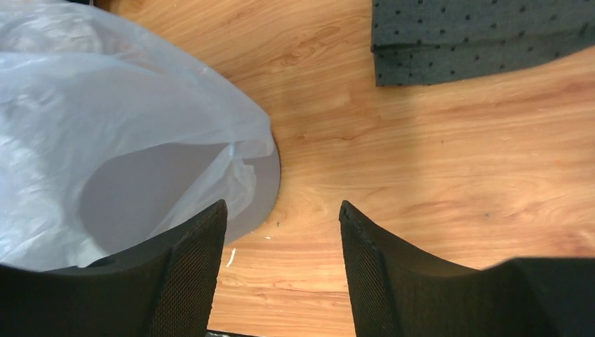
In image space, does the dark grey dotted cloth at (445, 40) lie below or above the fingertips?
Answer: The dark grey dotted cloth at (445, 40) appears above the fingertips in the shot.
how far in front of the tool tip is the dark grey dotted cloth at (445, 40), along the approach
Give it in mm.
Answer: About 188 millimetres.
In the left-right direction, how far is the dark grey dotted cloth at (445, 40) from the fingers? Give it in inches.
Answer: It comes to 5.7 inches right.
